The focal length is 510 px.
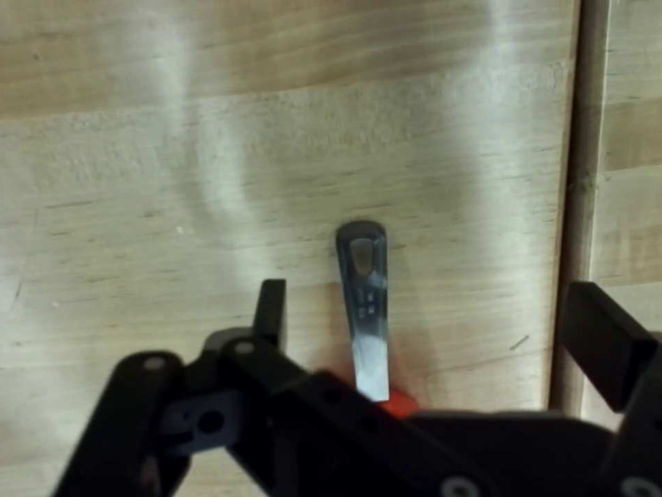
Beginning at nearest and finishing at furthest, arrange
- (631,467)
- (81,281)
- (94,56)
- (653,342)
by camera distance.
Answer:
(631,467) < (653,342) < (94,56) < (81,281)

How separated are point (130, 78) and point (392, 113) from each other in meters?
0.095

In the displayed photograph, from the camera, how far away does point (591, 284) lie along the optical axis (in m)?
0.151

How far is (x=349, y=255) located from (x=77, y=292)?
0.114 metres

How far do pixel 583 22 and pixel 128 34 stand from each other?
162 millimetres

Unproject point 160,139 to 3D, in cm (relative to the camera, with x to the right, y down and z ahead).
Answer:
(-6.3, -4.1, 18.9)

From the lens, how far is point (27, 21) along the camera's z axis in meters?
0.174

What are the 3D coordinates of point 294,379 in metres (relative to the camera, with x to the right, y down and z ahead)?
(-0.007, 0.025, 0.098)

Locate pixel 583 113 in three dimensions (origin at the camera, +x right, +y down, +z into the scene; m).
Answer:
(0.097, -0.052, 0.194)

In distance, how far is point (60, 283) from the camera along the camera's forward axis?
0.684 feet

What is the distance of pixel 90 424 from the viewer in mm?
90

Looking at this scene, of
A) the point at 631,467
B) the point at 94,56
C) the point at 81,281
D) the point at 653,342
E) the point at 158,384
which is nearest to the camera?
the point at 631,467

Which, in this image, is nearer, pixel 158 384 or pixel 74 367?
pixel 158 384

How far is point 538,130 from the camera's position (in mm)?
192

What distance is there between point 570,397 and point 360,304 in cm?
12.2

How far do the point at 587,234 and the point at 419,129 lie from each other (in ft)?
0.281

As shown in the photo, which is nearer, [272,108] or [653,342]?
[653,342]

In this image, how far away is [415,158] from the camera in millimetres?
195

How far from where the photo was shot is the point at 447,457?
0.074 meters

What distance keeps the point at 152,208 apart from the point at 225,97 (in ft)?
0.171

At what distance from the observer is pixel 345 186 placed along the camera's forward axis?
19.8 cm

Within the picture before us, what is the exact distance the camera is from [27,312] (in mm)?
213
